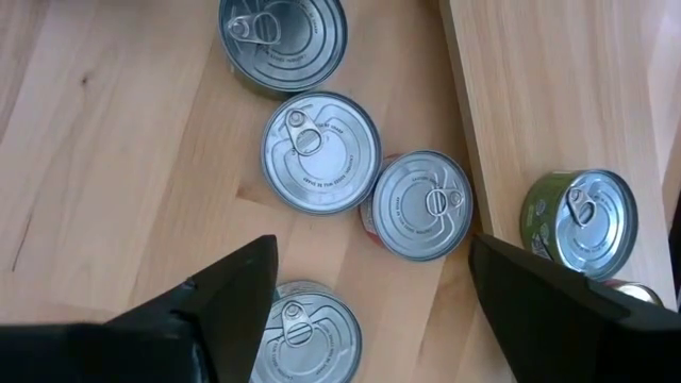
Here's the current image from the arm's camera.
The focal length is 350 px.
The camera sees pixel (x=453, y=193) at a depth of 27.6 centimeters.
Of pixel (x=617, y=299) and pixel (x=543, y=134), the lower depth value goes to pixel (x=617, y=299).
Measured from the camera, pixel (x=299, y=345) is 24.8 centimeters away.
Seen from the camera, pixel (x=106, y=177) lies at a depth of 23.5 centimeters.
The distance from the camera to pixel (x=601, y=200) comes out to 26.9 centimeters.
Pixel (x=365, y=353) has a depth from the camera of 29.6 centimeters.
Taking depth into account, pixel (x=365, y=353) and pixel (x=453, y=193) are 15.5 centimeters apart.
The estimated distance from pixel (x=543, y=134) to pixel (x=299, y=345) is 25.7 centimeters.
